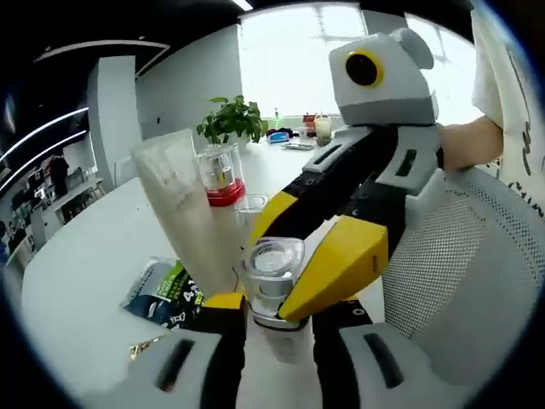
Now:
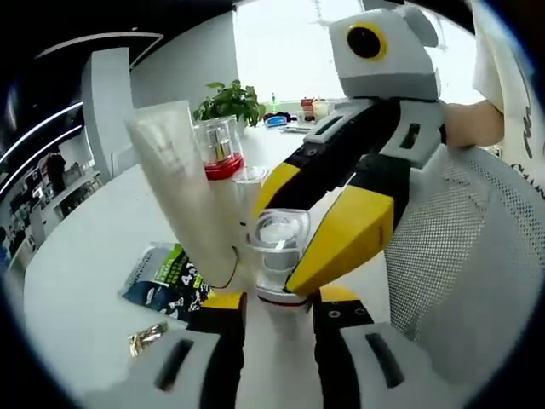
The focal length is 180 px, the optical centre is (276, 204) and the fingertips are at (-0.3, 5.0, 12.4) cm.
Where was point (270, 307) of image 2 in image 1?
[265, 331]
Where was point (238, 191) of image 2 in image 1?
[238, 216]
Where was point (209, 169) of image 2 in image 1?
[211, 196]
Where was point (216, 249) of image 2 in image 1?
[217, 270]
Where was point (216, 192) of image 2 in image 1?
[218, 216]
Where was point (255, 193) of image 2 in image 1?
[255, 219]
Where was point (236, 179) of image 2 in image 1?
[237, 208]
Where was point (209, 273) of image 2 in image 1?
[209, 291]
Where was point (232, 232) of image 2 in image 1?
[233, 254]
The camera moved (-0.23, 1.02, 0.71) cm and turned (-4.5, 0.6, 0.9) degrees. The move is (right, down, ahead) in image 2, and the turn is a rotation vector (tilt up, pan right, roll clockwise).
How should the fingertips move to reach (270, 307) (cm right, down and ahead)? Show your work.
Same point in image 1: (265, 331)
Lens distortion: too large to triangulate
Depth ~ 9.8 cm
Right of the camera ~ -0.4 cm
Down from the camera ~ 6.3 cm
Offset = (right, down, depth) - fingertips = (-0.4, 6.3, 9.8) - (-0.3, 5.0, 12.4) = (-0.1, 1.3, -2.6) cm
If I closed now, would that point be between the fingertips? maybe
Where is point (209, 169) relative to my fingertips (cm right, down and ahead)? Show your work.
Same point in image 1: (211, 196)
Lens distortion: small
With the camera's turn undone = (211, 196) rotated by (4.5, -0.6, -0.9) degrees = (208, 183)
Shift in y = 183 - 169 = 14 px
Pixels from centre = 183 - 204 = -21 px
Depth = (focal length * move down - pixels from centre * move ahead) / shift = (180 * 1.02 - (-21) * 0.71) / 14 = (183.6 - (-14.91)) / 14 = 198.51 / 14 = 14.2 cm
Right of the camera ~ -5.7 cm
Down from the camera ~ -2.9 cm
Offset = (right, down, depth) - fingertips = (-5.7, -2.9, 14.2) - (-0.3, 5.0, 12.4) = (-5.4, -7.9, 1.8) cm
If I closed now, would that point be between the fingertips? no
